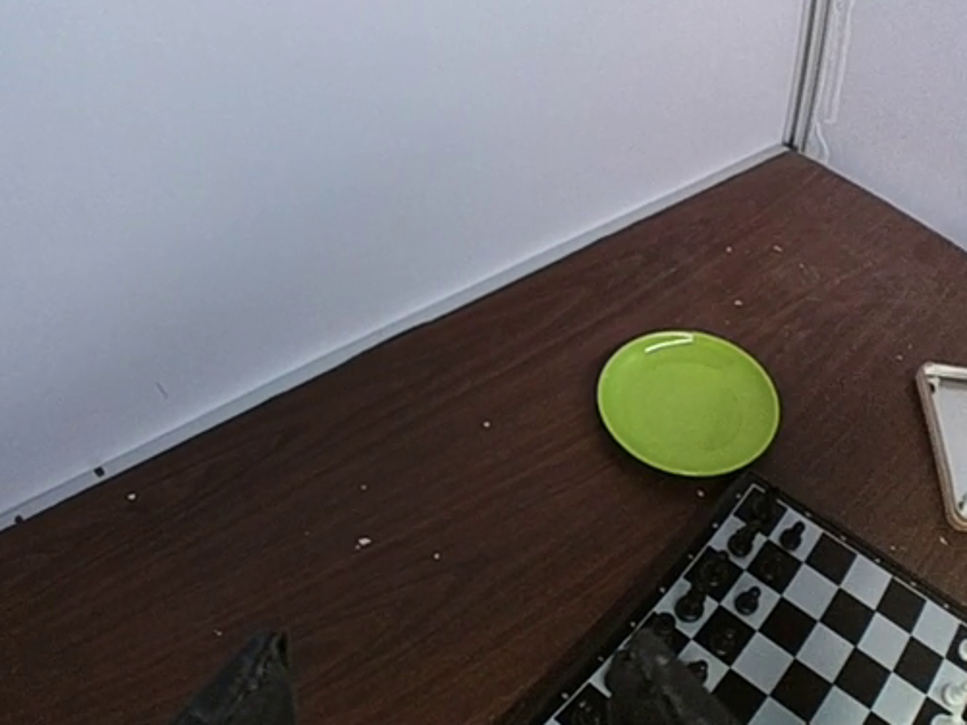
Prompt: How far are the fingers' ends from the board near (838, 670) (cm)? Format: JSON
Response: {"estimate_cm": 37}

